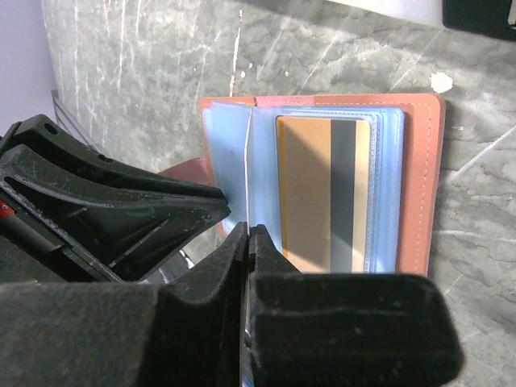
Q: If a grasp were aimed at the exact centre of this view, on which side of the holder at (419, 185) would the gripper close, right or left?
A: Left.
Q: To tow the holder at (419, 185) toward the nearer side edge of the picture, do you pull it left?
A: No.
